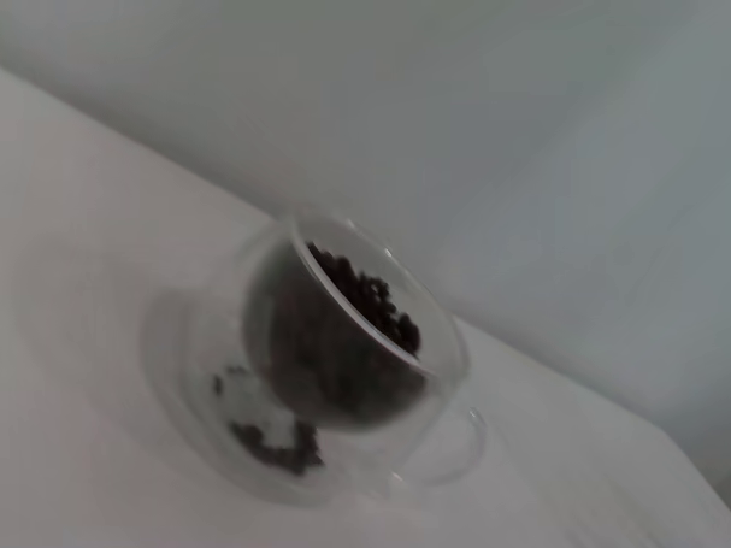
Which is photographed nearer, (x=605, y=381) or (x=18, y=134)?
(x=18, y=134)

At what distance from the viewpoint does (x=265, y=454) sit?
0.274 metres

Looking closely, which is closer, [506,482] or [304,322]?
[304,322]

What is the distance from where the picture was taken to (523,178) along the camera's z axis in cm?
55.3

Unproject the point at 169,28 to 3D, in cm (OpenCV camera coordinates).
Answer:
(-10.2, -12.8, 38.6)

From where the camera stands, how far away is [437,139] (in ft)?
1.638

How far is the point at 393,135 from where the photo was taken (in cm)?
48.4

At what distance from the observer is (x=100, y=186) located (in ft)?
1.114

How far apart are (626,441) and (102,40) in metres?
0.589

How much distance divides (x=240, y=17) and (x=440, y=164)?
0.179m

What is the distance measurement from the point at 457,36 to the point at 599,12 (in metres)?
0.101

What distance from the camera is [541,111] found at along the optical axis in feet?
1.694

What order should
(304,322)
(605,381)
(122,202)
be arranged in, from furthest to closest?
(605,381) > (122,202) > (304,322)

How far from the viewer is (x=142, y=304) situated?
294 millimetres

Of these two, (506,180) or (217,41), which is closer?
(217,41)

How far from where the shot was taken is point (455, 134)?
0.502 m

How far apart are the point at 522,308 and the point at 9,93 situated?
453mm

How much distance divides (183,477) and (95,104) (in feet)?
0.790

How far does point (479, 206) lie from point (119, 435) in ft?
1.238

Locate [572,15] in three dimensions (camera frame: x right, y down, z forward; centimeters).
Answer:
(13.2, -16.5, 47.3)

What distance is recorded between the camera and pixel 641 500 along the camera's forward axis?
60.4 cm

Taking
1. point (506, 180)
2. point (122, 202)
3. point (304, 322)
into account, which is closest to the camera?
point (304, 322)

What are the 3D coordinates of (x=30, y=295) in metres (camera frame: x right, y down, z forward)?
(-0.113, 0.007, 0.249)
